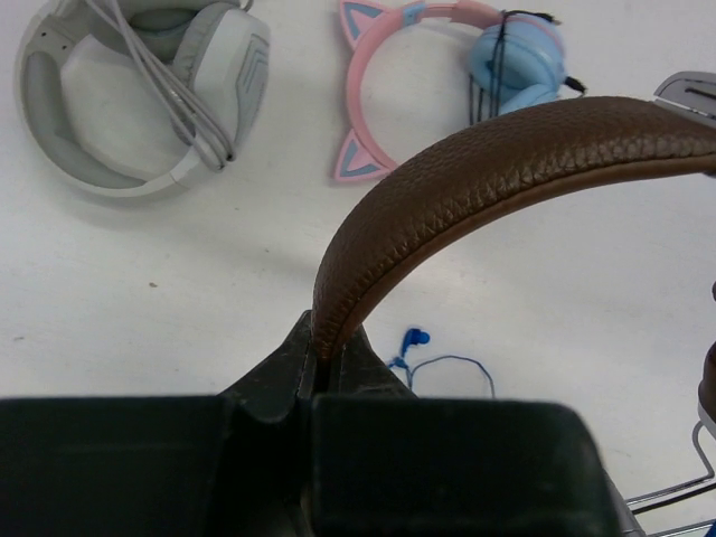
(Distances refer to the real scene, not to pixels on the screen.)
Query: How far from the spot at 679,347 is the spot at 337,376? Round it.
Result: About 54 cm, straight-line.
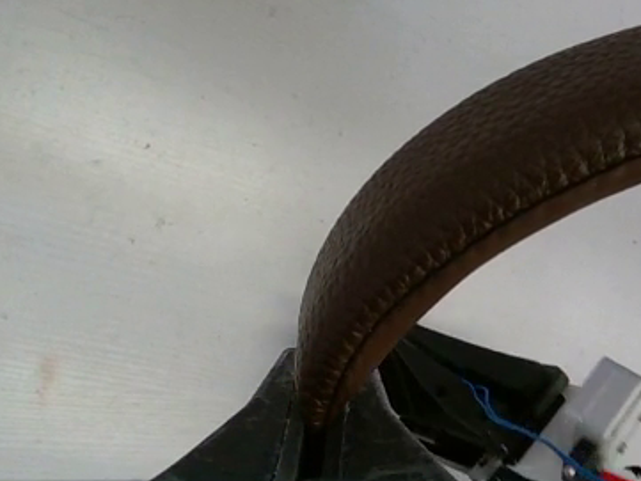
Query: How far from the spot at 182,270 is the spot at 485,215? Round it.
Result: About 36 cm, straight-line.
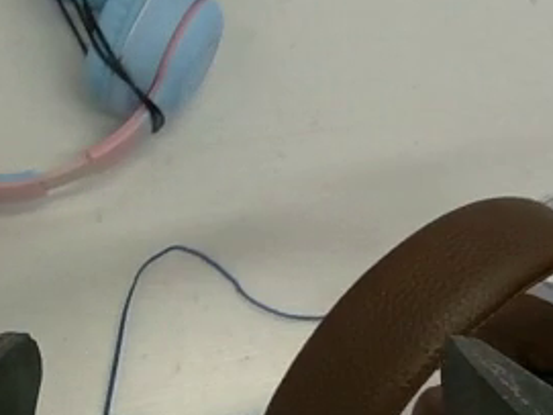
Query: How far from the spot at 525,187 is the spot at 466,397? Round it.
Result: About 42 cm, straight-line.
